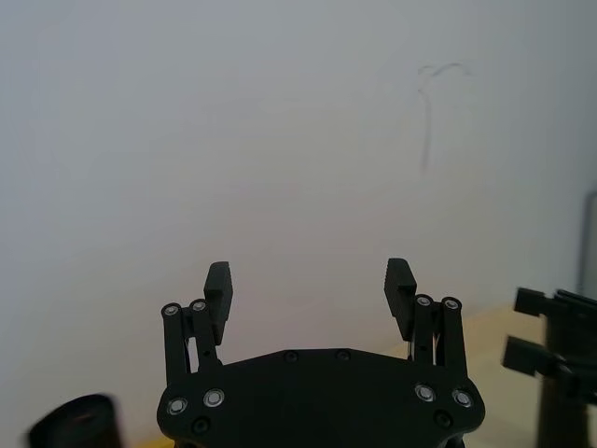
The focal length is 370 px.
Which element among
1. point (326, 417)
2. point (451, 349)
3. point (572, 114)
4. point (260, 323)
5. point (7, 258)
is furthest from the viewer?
point (572, 114)

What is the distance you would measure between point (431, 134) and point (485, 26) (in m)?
0.169

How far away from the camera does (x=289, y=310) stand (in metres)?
0.456

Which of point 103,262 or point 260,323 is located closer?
point 103,262

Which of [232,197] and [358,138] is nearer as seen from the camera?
[232,197]

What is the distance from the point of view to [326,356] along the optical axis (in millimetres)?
119

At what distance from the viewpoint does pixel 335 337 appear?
49.9 cm

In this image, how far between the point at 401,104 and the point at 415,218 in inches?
6.31

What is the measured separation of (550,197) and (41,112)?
78.0cm

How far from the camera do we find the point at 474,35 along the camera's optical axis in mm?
498

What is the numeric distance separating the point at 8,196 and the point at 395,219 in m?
0.428

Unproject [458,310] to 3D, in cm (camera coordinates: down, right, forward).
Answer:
(3.7, 6.4, 14.8)

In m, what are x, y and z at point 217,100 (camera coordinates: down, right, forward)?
(-0.118, -0.082, 0.366)

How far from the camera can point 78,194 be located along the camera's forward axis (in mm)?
327

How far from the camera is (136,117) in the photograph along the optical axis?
335 millimetres

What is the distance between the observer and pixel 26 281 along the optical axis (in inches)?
12.63

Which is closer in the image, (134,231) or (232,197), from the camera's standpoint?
(134,231)

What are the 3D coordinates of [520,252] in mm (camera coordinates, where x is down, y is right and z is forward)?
(63, 404, 668)

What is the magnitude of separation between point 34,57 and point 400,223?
0.438 m

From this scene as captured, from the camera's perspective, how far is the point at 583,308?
0.859 feet

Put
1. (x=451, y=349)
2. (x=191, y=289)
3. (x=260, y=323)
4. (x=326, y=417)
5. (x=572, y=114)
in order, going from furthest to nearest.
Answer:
(x=572, y=114), (x=260, y=323), (x=191, y=289), (x=451, y=349), (x=326, y=417)

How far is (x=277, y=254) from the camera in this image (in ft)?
1.425

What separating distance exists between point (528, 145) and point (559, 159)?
105 millimetres
